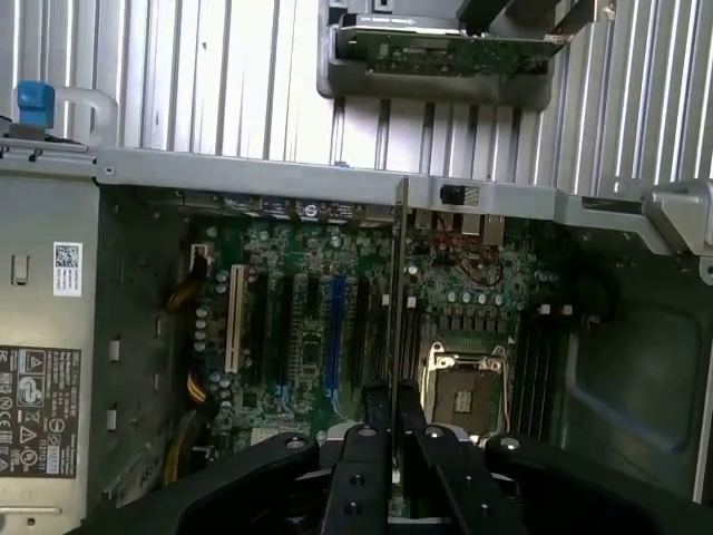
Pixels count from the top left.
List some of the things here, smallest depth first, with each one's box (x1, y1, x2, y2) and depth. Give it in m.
1. metal computer case: [0, 146, 713, 533]; 0.299 m
2. green circuit board: [341, 29, 564, 77]; 0.322 m
3. green circuit board: [191, 217, 561, 456]; 0.366 m
4. green motherboard: [194, 218, 391, 451]; 0.367 m
5. green motherboard: [401, 216, 572, 439]; 0.376 m

